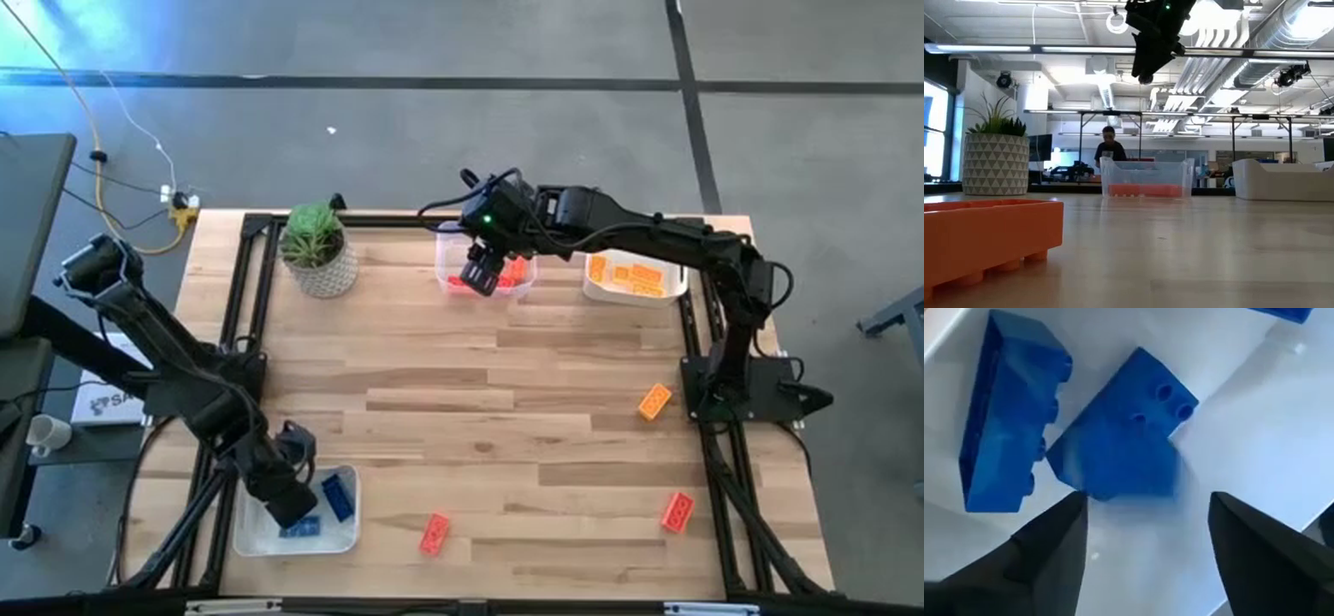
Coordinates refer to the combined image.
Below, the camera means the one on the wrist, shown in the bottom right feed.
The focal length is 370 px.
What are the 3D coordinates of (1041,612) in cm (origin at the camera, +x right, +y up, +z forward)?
(-1.5, -2.5, 6.4)

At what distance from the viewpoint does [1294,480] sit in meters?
0.155

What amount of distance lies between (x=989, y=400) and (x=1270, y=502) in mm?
118

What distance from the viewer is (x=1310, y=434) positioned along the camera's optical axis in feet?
0.519

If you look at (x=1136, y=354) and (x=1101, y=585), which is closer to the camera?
(x=1136, y=354)

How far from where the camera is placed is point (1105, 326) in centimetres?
14.6

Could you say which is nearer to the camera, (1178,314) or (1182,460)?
(1178,314)

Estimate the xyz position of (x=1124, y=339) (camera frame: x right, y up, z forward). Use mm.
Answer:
(-2, 51, 153)

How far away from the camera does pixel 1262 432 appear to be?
173mm

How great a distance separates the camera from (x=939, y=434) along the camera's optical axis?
0.143 meters

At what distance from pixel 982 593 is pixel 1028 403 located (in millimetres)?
86

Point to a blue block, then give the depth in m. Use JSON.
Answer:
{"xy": [1130, 432], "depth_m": 0.158}

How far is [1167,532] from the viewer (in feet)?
0.645

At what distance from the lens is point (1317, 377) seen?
0.164 meters

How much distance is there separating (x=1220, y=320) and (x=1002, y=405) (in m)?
0.107

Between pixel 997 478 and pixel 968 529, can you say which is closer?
pixel 997 478

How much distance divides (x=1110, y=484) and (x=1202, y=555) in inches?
2.36

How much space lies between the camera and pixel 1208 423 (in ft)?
0.630
